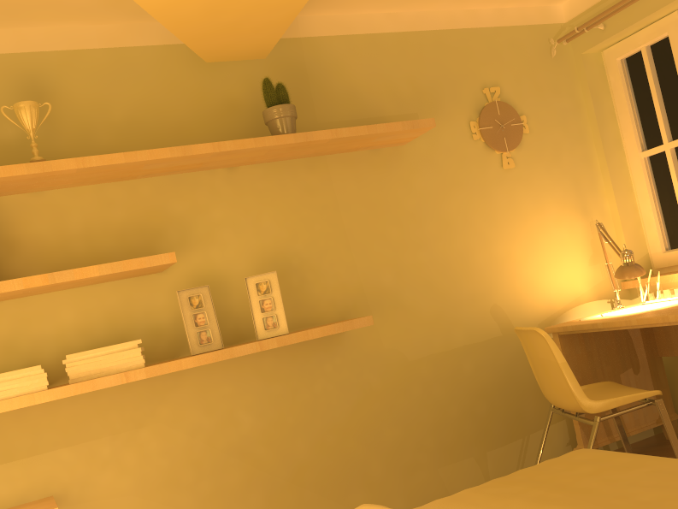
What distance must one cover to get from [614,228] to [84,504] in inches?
118

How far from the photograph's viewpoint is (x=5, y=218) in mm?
2914

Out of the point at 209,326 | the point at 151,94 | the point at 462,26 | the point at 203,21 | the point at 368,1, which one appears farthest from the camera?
the point at 462,26

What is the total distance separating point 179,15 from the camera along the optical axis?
2677 millimetres

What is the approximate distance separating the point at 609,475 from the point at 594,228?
225 centimetres

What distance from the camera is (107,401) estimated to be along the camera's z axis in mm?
2961

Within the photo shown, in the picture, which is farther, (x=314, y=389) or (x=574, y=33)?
(x=574, y=33)

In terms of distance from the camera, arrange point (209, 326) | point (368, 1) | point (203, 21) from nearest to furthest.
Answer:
point (203, 21)
point (209, 326)
point (368, 1)

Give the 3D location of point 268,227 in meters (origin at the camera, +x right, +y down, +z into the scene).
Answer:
(-0.31, -0.12, 3.35)

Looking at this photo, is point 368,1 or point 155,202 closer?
point 155,202

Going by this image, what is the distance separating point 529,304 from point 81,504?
2305mm

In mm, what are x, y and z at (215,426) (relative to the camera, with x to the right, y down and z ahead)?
(-511, 713, 3119)

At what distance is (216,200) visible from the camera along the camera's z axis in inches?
129

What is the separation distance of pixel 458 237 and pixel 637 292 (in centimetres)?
111

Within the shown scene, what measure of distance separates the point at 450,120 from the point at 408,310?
3.29 ft

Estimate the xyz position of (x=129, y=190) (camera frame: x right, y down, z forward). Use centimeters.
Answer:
(-86, -26, 313)

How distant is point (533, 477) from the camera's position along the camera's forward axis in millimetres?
2221

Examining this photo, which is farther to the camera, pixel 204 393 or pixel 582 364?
pixel 582 364

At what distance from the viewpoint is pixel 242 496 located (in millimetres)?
3118

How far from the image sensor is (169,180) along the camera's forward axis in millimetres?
3200

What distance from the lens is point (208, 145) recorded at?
2.98 meters

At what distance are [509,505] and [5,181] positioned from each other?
2.03 m

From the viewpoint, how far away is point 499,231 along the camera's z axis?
3.85m
